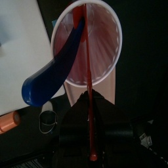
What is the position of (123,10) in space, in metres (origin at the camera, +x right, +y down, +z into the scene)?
(0.089, -0.129, 0.236)

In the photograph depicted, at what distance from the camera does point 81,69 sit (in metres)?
0.190

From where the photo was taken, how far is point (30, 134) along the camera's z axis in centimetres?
41.1

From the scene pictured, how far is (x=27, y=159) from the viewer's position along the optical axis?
0.468m

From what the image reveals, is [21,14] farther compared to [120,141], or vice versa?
[21,14]

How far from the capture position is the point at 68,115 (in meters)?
0.084

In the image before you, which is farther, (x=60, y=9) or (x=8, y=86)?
(x=8, y=86)

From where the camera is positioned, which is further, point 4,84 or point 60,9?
point 4,84

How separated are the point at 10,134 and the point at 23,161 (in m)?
0.150

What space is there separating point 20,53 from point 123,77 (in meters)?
0.306

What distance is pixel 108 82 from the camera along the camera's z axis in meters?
0.341

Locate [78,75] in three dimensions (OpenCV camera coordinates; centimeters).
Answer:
(-1.1, -1.2, 18.6)

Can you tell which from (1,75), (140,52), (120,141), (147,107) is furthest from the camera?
(147,107)

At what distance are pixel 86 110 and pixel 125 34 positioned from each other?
237 millimetres

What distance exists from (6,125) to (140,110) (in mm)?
525

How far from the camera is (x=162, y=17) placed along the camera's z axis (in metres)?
0.264

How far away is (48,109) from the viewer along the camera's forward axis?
0.330 m

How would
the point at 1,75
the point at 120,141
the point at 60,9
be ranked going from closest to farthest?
the point at 120,141 < the point at 60,9 < the point at 1,75

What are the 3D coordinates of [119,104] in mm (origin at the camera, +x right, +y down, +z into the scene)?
(142, 63, 424)

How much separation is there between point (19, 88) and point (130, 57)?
0.333 meters

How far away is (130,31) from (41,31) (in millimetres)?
220

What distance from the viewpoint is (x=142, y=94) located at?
41.8 cm

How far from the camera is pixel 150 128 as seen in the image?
22.63 inches
